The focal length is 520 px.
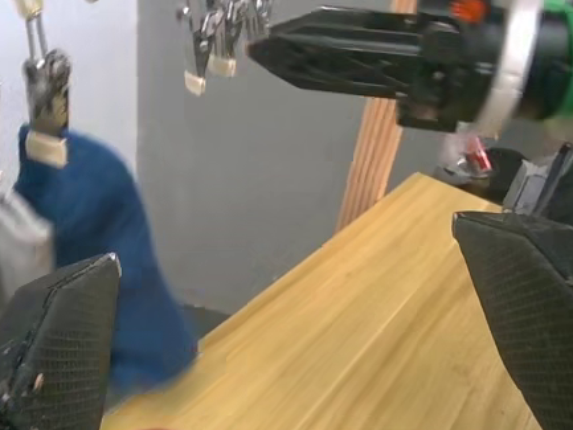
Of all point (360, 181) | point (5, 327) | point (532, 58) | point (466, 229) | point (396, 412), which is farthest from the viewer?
point (360, 181)

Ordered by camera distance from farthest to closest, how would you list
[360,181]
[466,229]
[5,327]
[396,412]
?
[360,181] > [396,412] > [466,229] > [5,327]

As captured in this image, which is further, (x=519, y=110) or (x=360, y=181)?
(x=360, y=181)

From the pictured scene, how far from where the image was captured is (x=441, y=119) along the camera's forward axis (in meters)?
0.234

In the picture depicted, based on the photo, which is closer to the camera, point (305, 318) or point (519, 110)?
point (519, 110)

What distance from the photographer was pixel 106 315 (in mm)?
96

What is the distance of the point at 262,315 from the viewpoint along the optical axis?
0.395 m

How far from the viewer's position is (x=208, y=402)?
1.067 feet

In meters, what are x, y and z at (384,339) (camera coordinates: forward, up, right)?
(0.401, -0.094, 0.074)

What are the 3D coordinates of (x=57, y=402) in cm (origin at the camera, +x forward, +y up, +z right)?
(6.9, -2.6, -3.1)

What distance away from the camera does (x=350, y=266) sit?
470mm

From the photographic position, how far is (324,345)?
15.17 inches

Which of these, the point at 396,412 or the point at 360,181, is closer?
the point at 396,412

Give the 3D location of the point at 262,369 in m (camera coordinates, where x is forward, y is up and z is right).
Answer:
(0.355, -0.105, -0.016)

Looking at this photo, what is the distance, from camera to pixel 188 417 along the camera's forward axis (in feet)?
1.029

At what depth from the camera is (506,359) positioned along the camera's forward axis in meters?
0.092

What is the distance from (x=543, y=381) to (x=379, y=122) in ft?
1.552

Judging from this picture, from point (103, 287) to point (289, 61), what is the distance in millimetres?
153

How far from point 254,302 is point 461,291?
7.32 inches

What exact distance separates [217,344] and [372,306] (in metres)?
0.136

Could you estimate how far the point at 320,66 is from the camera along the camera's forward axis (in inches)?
8.77

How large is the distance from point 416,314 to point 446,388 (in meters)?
0.072

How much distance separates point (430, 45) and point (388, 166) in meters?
0.347
